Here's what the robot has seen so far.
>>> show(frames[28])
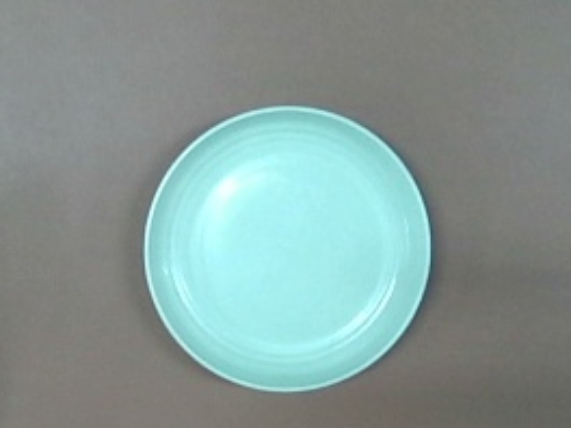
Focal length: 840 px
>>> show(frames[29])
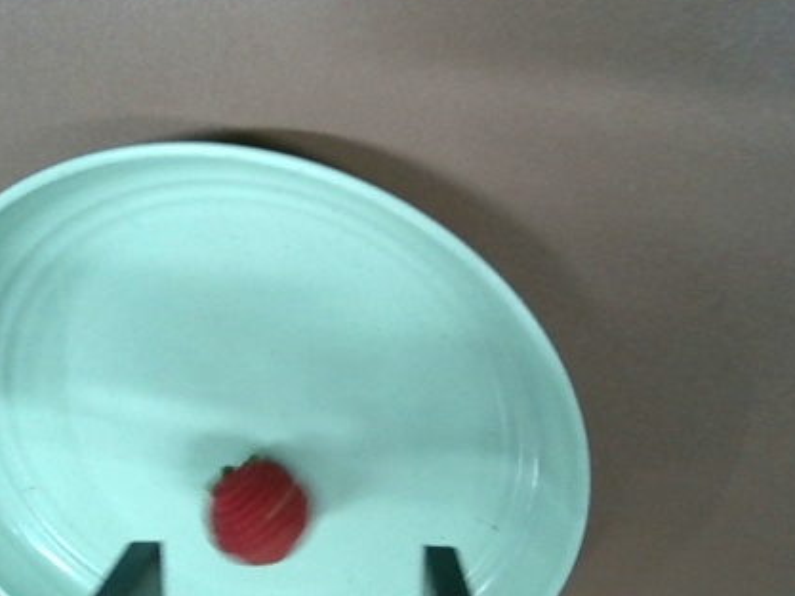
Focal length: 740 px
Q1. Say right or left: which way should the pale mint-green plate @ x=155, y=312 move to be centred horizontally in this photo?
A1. Right

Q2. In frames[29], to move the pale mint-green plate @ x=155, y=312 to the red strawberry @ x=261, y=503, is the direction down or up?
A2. Down

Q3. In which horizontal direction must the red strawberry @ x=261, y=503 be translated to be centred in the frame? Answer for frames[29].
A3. Right

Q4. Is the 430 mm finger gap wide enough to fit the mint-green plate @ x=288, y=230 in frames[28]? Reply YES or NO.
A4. YES

